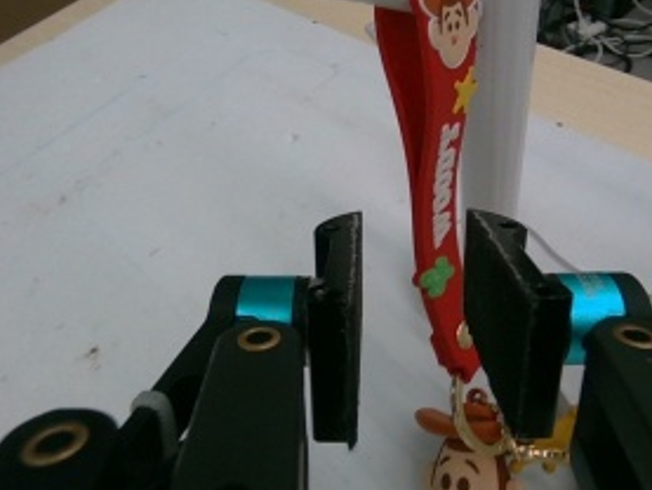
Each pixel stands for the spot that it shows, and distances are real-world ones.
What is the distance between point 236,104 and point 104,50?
15.4 centimetres

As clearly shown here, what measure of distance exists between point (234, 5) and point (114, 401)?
0.318 metres

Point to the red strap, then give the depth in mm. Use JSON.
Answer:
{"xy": [438, 168], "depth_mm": 109}

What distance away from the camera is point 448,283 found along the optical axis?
129 mm

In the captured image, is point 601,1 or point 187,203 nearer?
point 187,203

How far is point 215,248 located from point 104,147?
12.9 centimetres

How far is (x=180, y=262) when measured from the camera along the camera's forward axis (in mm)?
266

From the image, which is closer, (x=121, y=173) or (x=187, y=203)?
(x=187, y=203)

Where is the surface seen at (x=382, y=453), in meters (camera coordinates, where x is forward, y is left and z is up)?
(0.190, -0.021, -0.077)

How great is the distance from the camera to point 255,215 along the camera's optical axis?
0.898 feet

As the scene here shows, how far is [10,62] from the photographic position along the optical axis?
0.433 meters

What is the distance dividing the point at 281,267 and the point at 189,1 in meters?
0.297

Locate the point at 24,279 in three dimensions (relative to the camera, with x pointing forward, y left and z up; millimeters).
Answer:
(284, 160, -18)

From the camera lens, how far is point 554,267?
214 millimetres

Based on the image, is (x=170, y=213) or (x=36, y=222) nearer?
(x=170, y=213)

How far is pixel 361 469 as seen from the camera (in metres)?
0.188

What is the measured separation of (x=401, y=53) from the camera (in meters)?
0.105

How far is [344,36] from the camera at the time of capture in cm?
35.4
